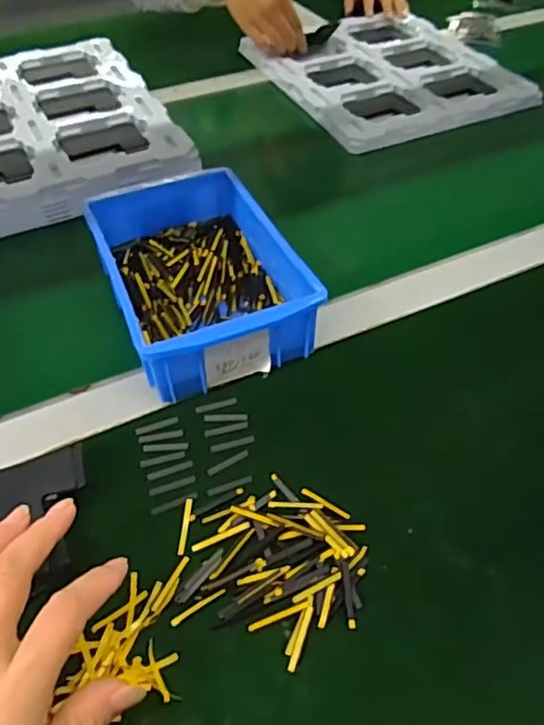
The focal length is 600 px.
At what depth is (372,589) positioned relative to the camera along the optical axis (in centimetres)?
33.8

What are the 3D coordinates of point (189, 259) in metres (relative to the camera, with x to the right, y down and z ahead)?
(-0.073, -0.091, 0.523)

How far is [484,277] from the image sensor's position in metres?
0.53

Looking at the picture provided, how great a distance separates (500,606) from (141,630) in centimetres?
19.7

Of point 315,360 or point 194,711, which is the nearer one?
point 194,711

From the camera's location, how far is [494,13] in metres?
0.99

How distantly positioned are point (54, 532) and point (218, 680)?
0.370 feet

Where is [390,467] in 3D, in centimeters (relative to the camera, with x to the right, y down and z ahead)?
(7.9, 7.0, 39.6)

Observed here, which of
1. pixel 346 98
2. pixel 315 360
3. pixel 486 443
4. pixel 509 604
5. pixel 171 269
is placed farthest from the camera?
pixel 346 98

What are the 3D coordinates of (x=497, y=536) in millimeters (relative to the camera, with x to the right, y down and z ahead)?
(135, 105, 358)

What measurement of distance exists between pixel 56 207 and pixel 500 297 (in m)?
0.42

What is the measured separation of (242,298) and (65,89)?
0.41 meters

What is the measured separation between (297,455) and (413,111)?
0.52 m

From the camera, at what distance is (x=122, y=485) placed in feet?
1.26

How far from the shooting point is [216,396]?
0.43 m

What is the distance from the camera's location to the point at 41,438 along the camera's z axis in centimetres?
42.2

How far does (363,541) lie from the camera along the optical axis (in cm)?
35.7

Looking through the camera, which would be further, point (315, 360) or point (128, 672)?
point (315, 360)

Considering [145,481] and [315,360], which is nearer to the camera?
[145,481]

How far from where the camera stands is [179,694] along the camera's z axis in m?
0.30

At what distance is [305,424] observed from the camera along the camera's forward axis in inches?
16.47

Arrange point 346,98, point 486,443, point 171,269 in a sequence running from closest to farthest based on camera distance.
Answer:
1. point 486,443
2. point 171,269
3. point 346,98

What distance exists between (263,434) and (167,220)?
0.24 meters
